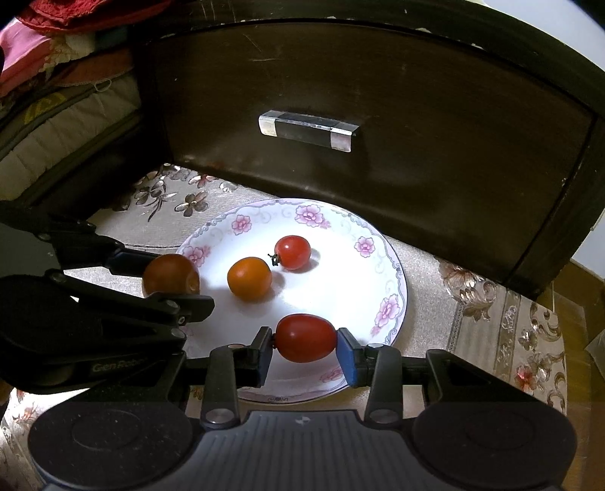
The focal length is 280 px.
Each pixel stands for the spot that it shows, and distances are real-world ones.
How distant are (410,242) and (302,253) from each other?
0.12 metres

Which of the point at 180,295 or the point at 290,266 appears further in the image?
the point at 290,266

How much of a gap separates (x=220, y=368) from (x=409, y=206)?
21.8 centimetres

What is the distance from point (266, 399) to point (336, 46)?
0.816ft

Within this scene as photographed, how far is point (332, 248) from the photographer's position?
0.24 meters

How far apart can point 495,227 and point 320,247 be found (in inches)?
6.32

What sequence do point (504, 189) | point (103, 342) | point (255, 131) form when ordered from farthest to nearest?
point (255, 131) > point (504, 189) > point (103, 342)

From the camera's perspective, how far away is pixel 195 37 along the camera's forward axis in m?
0.20

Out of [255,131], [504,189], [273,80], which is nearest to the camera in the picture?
[504,189]

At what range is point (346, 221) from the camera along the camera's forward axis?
241 millimetres

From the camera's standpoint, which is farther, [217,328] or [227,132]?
[227,132]

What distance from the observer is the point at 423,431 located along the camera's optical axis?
47mm

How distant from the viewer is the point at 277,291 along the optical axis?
221 mm

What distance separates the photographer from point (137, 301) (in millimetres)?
111

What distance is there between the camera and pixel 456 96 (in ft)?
0.50

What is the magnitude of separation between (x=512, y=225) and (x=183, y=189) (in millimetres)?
362

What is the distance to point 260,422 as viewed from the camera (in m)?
0.05

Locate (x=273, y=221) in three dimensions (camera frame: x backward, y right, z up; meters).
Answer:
(-0.257, -0.028, 0.042)

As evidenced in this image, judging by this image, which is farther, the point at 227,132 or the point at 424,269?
the point at 227,132

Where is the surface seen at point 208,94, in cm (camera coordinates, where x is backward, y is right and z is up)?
(-25.1, -10.4, 18.7)

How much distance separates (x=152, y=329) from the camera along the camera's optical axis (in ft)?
0.34

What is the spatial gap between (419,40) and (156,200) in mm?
329

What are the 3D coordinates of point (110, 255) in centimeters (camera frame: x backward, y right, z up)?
(-14.4, -12.0, 0.7)
